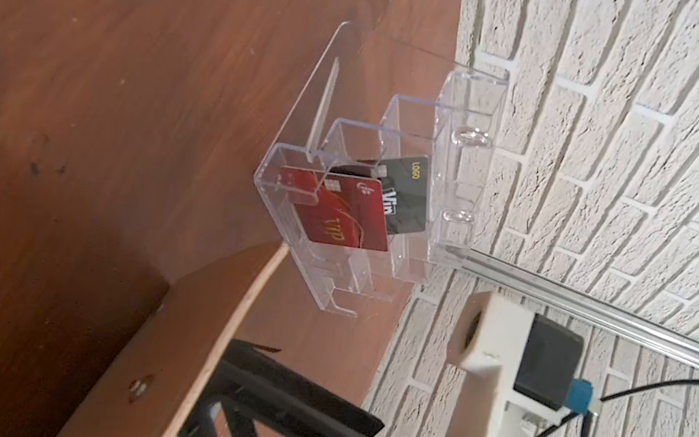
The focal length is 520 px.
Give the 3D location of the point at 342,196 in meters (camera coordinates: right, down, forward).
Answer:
(-0.002, -0.010, 0.296)

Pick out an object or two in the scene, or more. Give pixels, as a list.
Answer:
- clear acrylic rack (368, 187)

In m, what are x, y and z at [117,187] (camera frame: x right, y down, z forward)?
(-0.076, -0.008, 0.191)

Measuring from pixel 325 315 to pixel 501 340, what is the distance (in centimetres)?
26.9

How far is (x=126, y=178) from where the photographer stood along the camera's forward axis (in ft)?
0.634

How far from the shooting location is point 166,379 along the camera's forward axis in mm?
169

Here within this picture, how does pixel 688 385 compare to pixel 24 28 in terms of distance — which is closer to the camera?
pixel 24 28

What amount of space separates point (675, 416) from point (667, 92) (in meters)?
0.574

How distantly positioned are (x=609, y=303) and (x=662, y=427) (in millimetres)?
220

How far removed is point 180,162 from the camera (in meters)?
0.217

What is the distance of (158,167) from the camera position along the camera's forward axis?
20.7 cm

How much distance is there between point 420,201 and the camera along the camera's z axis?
0.316 meters

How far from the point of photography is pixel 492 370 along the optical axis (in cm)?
20.4

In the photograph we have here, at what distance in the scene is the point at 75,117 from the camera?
16.9 centimetres

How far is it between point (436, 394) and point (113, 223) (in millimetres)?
747

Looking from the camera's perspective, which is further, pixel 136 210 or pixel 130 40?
pixel 136 210

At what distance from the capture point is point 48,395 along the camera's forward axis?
0.190 m

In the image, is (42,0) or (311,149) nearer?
(42,0)
